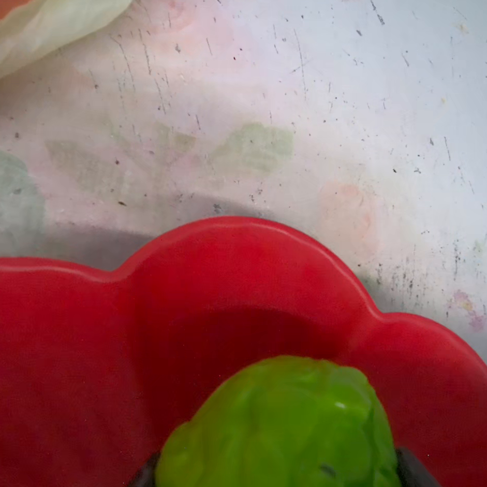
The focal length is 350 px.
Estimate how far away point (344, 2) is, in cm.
25.9
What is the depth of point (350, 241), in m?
0.20
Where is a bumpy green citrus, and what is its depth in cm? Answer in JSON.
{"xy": [276, 417], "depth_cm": 7.0}
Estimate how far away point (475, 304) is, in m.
0.22
